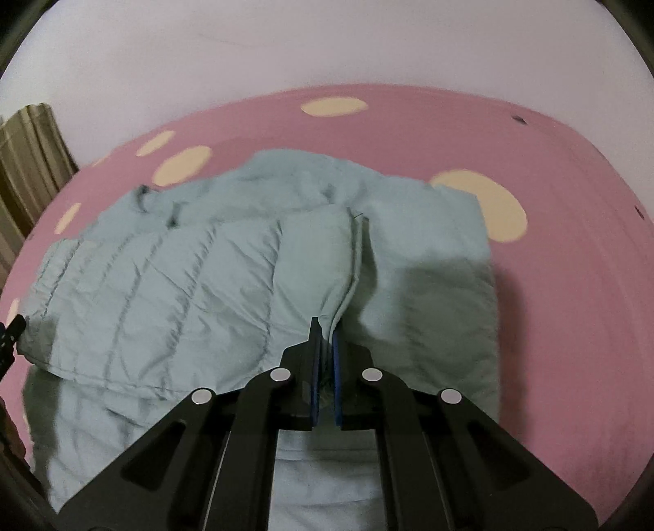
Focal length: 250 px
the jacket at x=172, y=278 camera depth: 17 centimetres.
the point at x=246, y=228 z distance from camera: 19 centimetres.
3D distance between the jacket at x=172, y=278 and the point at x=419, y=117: 40 centimetres.
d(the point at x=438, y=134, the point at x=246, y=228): 29 centimetres.
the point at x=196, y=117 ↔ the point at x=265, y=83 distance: 19 centimetres.
